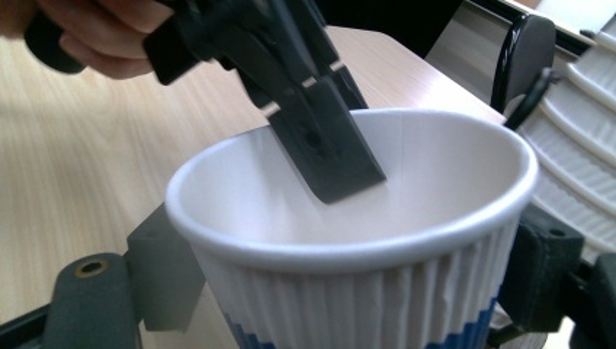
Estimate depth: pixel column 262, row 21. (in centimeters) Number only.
7.8
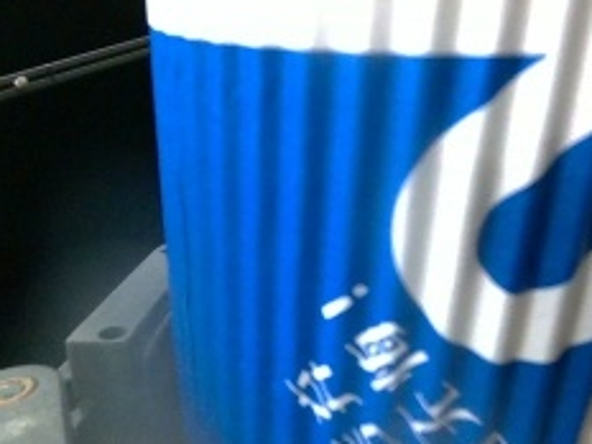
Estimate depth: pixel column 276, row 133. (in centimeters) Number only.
4.7
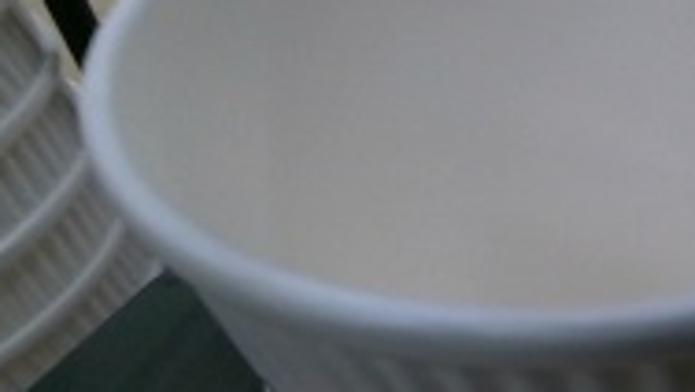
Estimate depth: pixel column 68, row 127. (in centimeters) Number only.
14.9
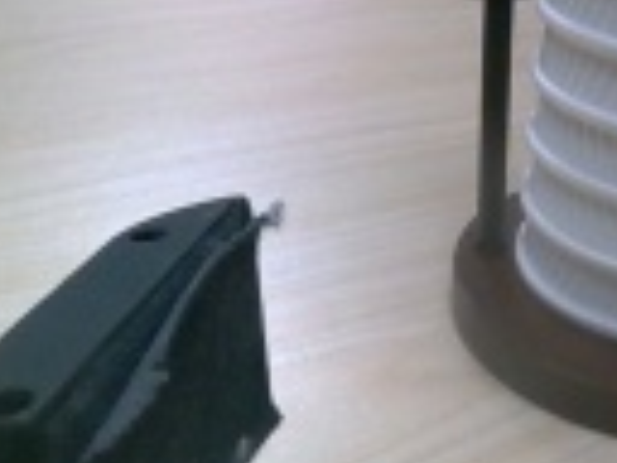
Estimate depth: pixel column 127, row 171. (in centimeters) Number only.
31.9
